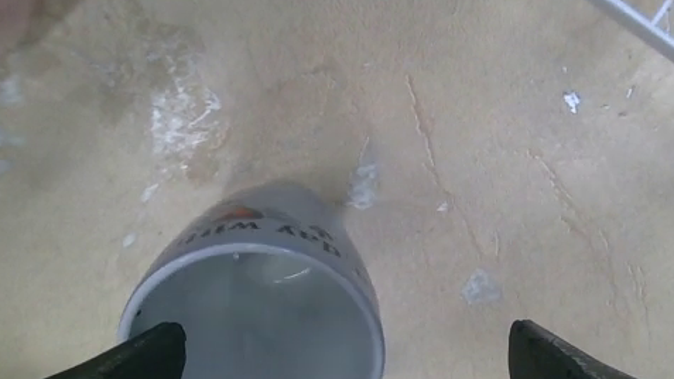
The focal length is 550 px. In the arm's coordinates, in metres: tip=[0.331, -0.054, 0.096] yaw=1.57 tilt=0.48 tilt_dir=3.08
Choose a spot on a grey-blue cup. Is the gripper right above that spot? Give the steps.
Grey-blue cup: pixel (263, 282)
Spot straight below the gripper: (347, 234)
Error right in the image ≈ -0.034 m
Error up in the image ≈ -0.015 m
Image right, in the arm's axes = (cos(yaw), sin(yaw)) = (cos(1.57), sin(1.57)) = (0.001, 1.000)
Image up, in the arm's axes = (-sin(yaw), cos(yaw)) = (-1.000, 0.001)
Move = error right × image right + error up × image up = -0.034 × (0.001, 1.000) + (-0.015) × (-1.000, 0.001) = (0.015, -0.034) m
Goal = tip + move = (0.331, -0.054) + (0.015, -0.034) = (0.346, -0.088) m
Length of the move = √(0.015² + (-0.034)²) = 0.037 m
Lined up (within 0.02 m)? 0.037 ≥ 0.02, so no
